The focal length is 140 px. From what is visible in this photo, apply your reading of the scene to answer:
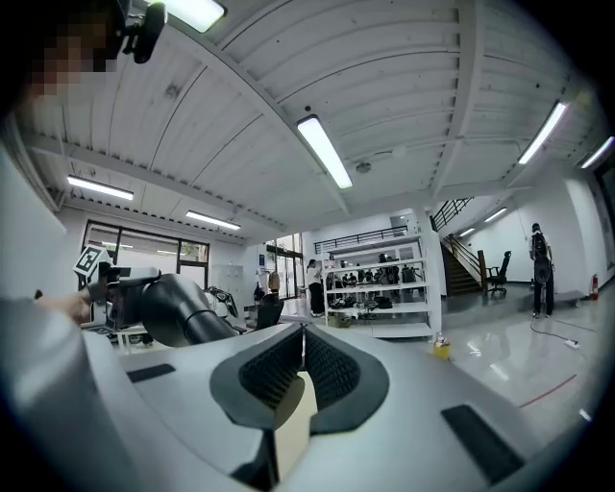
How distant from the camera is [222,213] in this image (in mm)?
3201

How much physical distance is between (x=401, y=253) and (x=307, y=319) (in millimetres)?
7193

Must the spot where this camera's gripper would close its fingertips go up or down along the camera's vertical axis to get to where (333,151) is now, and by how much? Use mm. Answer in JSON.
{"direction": "up", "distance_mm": 1130}

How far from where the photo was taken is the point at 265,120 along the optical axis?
1.266 meters

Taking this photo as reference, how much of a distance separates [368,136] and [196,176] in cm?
261.5

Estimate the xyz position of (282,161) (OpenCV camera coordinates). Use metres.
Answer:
(-0.303, -1.313, 1.937)

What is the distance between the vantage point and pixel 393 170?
2.128 meters

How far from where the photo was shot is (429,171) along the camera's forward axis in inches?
79.93

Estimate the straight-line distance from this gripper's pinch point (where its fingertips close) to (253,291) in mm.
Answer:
5822

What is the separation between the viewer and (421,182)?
2370 millimetres

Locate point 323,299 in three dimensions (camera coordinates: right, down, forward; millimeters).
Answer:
(538, 1317, 3851)

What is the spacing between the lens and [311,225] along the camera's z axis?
4.021 metres

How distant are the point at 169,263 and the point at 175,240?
0.719 meters

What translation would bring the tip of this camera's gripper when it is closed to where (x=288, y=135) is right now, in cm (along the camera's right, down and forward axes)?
(-15.0, -128.1, 119.2)

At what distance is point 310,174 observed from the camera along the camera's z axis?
7.445ft

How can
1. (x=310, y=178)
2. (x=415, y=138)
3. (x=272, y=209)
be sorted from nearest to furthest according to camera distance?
(x=415, y=138) < (x=310, y=178) < (x=272, y=209)

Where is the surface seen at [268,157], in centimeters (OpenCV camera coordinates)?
(-49.3, -132.4, 181.5)

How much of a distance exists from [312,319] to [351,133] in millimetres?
4063

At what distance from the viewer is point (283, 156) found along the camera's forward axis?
1833 mm

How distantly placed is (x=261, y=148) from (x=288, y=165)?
50.1 cm

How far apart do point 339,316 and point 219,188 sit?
354.1 centimetres

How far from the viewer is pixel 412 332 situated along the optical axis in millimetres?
2048

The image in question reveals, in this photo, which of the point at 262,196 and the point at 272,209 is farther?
the point at 272,209

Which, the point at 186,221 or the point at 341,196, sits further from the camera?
the point at 186,221

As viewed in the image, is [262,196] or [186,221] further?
[186,221]

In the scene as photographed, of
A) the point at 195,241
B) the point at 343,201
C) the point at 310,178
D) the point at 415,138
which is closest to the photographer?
the point at 415,138

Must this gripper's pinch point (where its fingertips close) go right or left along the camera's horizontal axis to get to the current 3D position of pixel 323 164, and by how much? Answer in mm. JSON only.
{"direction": "right", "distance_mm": 293}
